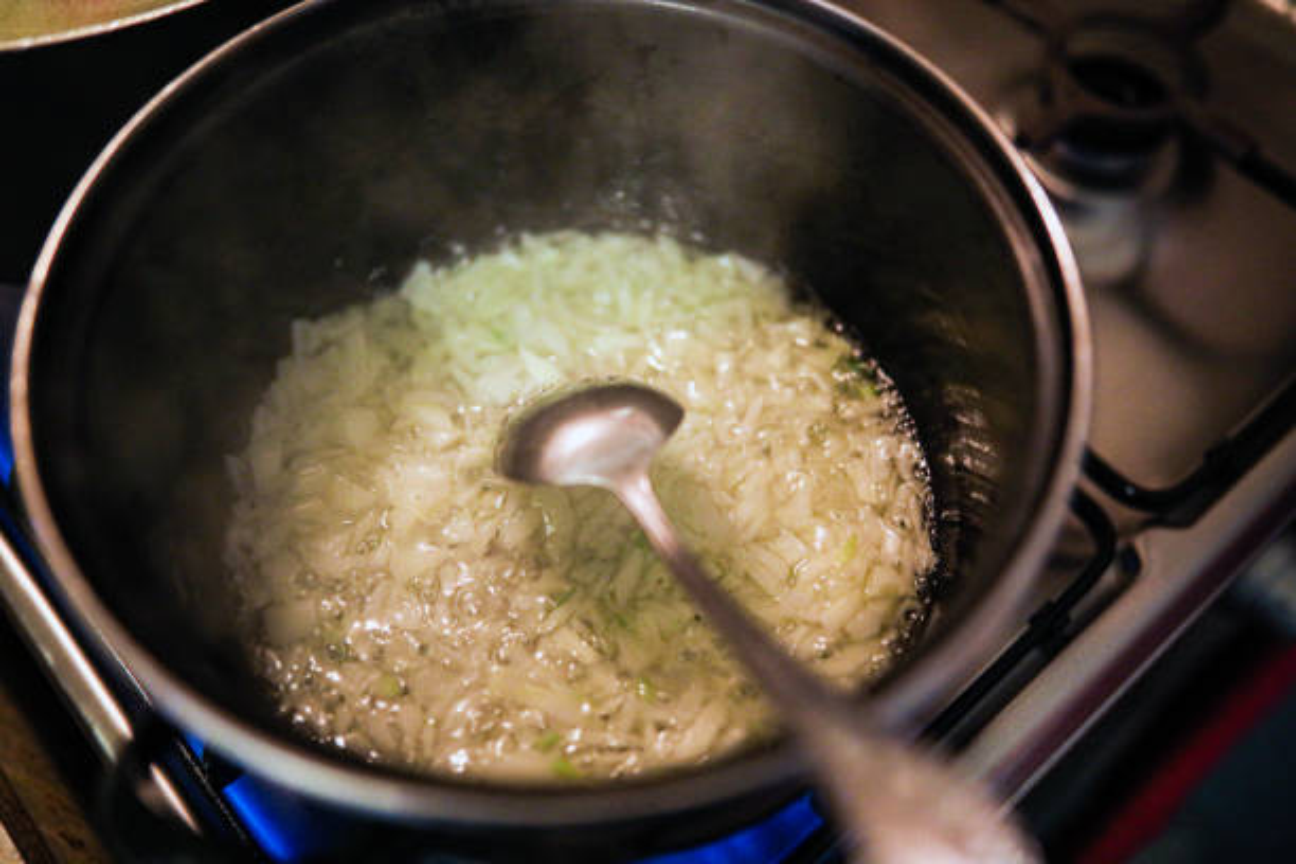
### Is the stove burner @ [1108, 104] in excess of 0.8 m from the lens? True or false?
False

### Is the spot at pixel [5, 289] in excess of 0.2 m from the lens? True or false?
True

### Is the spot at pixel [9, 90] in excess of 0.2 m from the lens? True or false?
True

